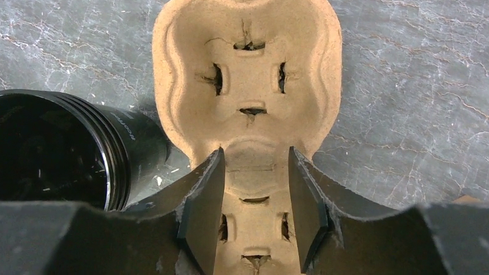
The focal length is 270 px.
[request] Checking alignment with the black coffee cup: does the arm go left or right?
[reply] Left
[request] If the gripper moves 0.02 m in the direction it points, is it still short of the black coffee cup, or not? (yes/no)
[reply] Yes
